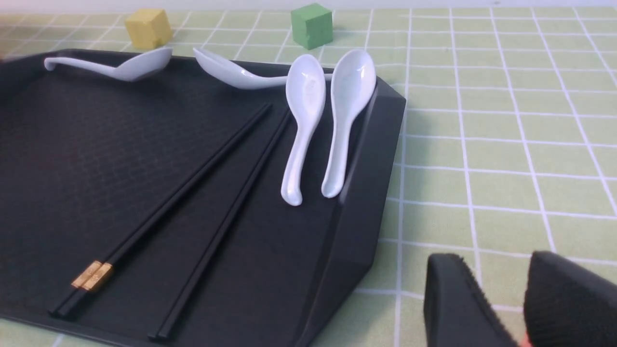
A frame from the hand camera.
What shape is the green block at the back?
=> Cube
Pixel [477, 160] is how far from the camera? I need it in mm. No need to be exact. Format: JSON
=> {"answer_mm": 357}
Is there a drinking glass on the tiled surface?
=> No, there isn't one
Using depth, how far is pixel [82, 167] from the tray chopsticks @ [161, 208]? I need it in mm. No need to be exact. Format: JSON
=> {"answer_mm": 107}
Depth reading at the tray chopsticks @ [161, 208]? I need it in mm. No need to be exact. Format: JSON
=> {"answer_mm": 339}
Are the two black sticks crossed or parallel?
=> Parallel
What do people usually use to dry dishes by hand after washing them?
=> A dish towel
